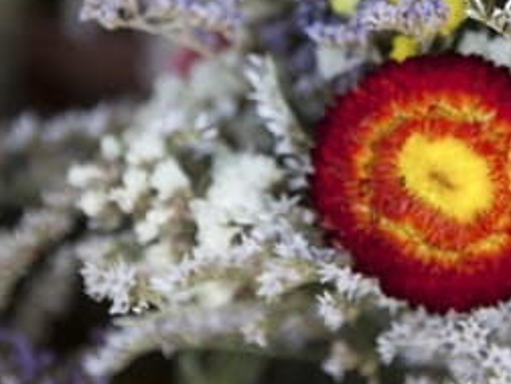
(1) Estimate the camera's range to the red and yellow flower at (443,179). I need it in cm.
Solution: 27.1 centimeters
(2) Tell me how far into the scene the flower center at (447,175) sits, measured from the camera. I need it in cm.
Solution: 27.1 centimeters
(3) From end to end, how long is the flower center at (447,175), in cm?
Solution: 1.6 centimeters
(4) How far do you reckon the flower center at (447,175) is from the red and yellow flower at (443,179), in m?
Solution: 0.001 meters
